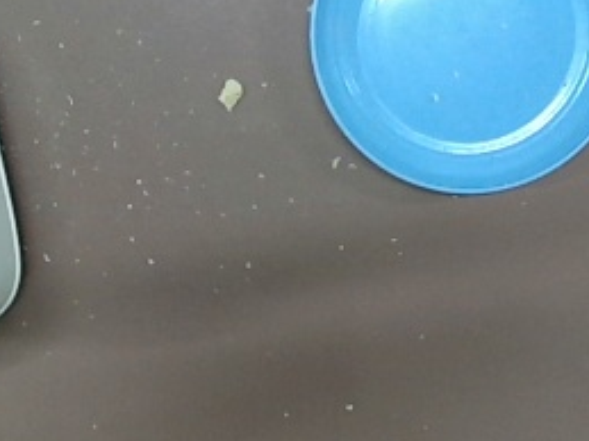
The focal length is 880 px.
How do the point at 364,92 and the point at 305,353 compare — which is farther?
the point at 305,353

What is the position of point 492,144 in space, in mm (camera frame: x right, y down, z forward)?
(126, -49, 559)

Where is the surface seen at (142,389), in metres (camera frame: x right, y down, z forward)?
(-0.104, 0.115, 0.609)

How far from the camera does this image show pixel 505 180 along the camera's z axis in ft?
1.82

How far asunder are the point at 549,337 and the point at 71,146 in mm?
341

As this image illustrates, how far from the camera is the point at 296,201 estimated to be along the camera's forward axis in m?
0.58

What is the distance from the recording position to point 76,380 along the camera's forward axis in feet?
2.00

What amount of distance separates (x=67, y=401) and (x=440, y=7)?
14.28 inches

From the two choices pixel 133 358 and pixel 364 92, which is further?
pixel 133 358

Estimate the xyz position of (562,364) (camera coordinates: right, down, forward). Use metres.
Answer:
(0.180, 0.096, 0.595)

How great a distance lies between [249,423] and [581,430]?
226 millimetres

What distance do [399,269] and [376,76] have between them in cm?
12.9

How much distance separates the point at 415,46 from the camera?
549mm

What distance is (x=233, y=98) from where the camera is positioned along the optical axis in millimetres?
568

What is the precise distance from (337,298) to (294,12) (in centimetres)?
19.0

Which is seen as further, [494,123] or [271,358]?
[271,358]

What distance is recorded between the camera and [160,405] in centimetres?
61.1

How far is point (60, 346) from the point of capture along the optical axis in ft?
1.99

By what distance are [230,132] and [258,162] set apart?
2.6 cm

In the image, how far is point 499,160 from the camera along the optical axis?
0.56 metres

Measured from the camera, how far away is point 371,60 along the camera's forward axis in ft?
1.81
